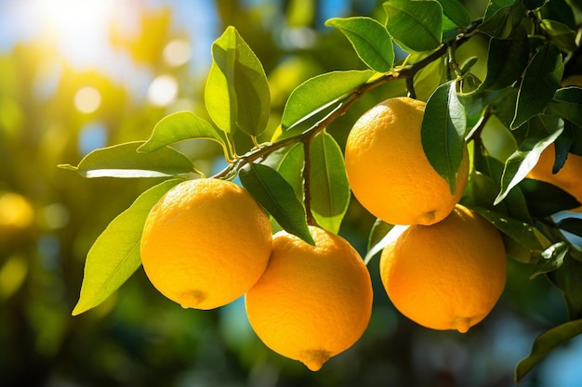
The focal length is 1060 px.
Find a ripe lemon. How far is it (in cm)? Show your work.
Pixel: (310, 299)
Endpoints: (292, 358), (331, 234)
Size in the image = √((331 − 292)² + (358 − 234)²) = 130 px
True size ≈ 7.0 cm
Depth = focal length × true size / size in the image = 1060 × 7.0 / 130 = 57.1 cm
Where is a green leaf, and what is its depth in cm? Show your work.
Pixel: (132, 162)
Endpoints: (59, 165), (191, 162)
Size in the image = √((191 − 59)² + (165 − 162)²) = 132 px
True size ≈ 7.3 cm
Depth = focal length × true size / size in the image = 1060 × 7.3 / 132 = 58.6 cm
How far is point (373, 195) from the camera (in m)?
0.55
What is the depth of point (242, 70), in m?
0.58
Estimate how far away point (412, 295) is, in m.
0.59
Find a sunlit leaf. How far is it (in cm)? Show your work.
Pixel: (117, 250)
Endpoints: (76, 315), (166, 180)
Size in the image = √((166 − 76)² + (315 − 180)²) = 162 px
True size ≈ 8.8 cm
Depth = focal length × true size / size in the image = 1060 × 8.8 / 162 = 57.6 cm
